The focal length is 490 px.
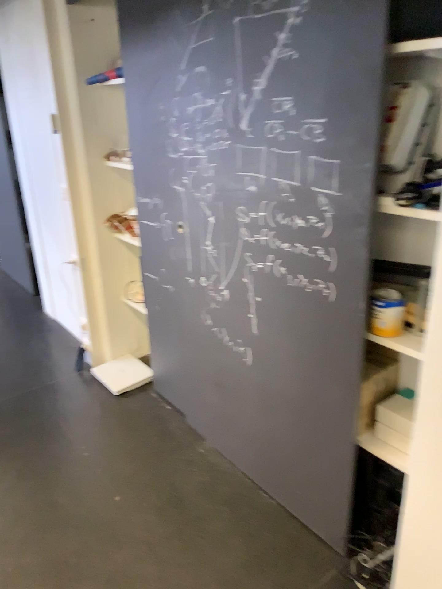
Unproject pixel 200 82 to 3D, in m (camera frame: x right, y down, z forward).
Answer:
(-0.07, -0.74, 1.75)

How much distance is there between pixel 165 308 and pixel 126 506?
3.00ft

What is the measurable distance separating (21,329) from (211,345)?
6.86 feet

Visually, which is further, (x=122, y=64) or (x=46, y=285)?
(x=46, y=285)

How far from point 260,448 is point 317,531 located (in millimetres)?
372

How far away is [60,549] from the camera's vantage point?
182cm

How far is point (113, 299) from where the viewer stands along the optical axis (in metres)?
2.98

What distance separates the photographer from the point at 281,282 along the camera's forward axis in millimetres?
1661

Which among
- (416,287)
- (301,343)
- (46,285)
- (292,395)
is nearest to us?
(416,287)

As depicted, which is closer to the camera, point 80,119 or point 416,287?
point 416,287

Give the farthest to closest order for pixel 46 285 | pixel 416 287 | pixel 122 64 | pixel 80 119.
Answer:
pixel 46 285, pixel 80 119, pixel 122 64, pixel 416 287

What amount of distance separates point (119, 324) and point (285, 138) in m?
1.91

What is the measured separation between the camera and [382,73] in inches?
47.4

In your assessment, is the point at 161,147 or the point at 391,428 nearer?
the point at 391,428

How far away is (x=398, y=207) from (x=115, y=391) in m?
2.00

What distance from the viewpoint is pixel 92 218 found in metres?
2.77

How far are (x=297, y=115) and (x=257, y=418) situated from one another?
1.18 metres

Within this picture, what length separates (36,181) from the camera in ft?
11.3

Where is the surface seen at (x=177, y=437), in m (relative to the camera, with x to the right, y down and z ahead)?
(-0.21, 0.74, 2.42)

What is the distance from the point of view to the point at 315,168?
141 centimetres

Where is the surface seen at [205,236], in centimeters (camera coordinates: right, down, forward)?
(-6, -21, 196)

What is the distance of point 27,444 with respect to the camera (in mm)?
2395

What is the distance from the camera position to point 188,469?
86.7 inches
